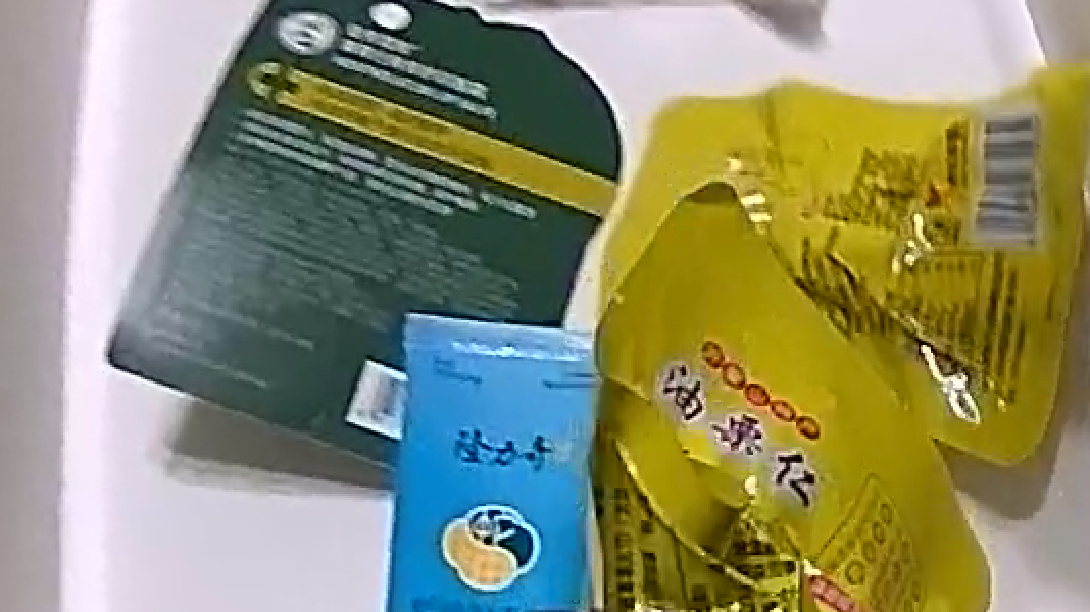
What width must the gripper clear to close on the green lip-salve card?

About 9.0 cm.

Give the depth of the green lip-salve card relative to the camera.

About 33.2 cm.

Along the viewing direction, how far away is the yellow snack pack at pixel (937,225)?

About 30.2 cm.

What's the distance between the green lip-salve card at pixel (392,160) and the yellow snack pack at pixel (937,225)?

About 12.0 cm.

